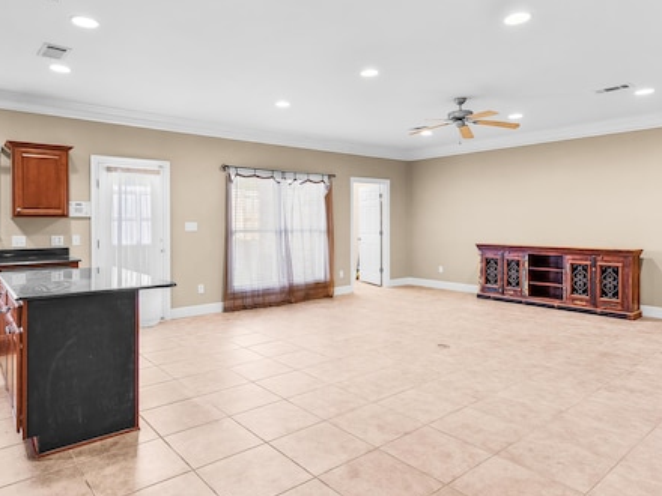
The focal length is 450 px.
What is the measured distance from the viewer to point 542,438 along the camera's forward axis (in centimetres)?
285

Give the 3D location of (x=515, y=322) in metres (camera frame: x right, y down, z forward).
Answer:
(2.31, 0.93, 5.91)

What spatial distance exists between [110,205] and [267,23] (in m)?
3.38

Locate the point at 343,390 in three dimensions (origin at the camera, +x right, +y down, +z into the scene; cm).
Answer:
(9, 109, 354)

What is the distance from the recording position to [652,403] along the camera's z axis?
3392mm

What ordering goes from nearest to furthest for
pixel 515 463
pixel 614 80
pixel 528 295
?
pixel 515 463 → pixel 614 80 → pixel 528 295

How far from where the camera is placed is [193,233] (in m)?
6.07

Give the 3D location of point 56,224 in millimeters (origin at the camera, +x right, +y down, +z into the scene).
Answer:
(-3138, -270, 4936)

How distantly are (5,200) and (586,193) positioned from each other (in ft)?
24.8

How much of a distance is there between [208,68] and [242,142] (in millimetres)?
2626

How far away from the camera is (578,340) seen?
506 centimetres

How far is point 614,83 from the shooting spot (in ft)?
15.3

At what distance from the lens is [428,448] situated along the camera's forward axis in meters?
2.68

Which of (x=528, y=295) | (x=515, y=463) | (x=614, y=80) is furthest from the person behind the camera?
(x=528, y=295)

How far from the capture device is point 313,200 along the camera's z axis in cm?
741

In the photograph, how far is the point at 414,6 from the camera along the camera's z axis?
290cm

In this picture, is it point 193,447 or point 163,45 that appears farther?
point 163,45

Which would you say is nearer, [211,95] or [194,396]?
[194,396]

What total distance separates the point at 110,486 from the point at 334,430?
50.5 inches

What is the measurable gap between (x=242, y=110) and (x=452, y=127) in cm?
307

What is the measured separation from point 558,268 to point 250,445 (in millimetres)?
5805

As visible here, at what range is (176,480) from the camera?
2.30 m
